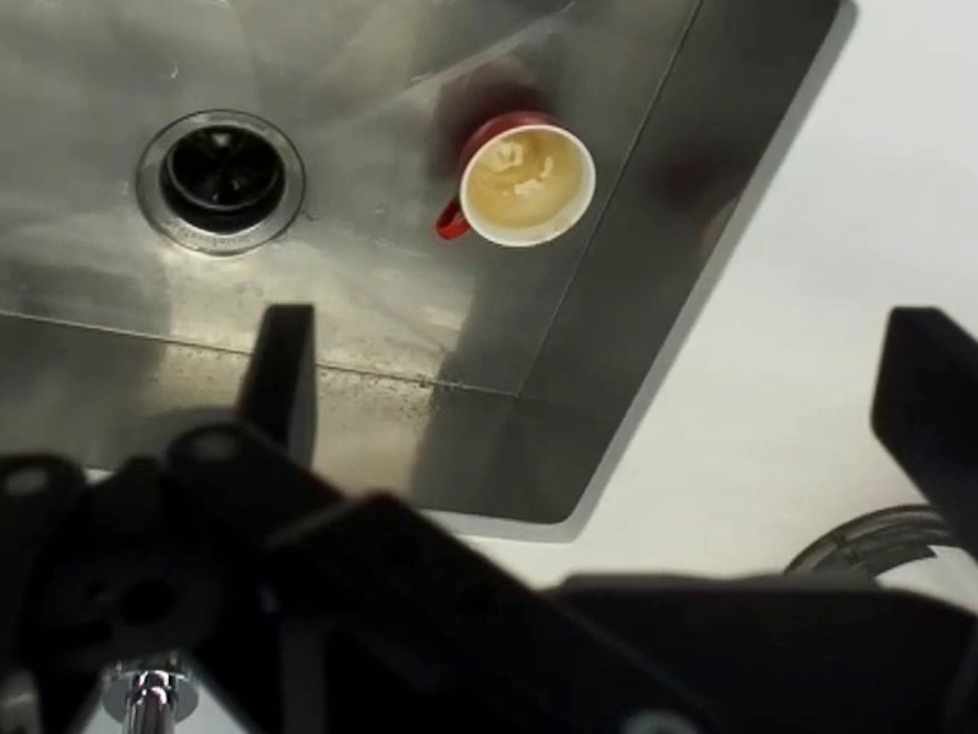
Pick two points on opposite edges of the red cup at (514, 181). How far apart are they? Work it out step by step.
True size ~ 9.4 cm
Endpoints: (460, 165), (589, 203)
Size in the image = sqrt((589 - 460)**2 + (203 - 165)**2) = 134 px
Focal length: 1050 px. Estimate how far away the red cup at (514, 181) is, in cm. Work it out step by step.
Depth = focal length * true size / size in the image = 1050 * 9.4 / 134 = 73.7 cm
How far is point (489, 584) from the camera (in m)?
0.087
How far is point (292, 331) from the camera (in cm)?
14.5
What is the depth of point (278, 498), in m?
0.106
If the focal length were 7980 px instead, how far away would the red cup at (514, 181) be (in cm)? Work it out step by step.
Depth = focal length * true size / size in the image = 7980 * 9.4 / 134 = 559.8 cm
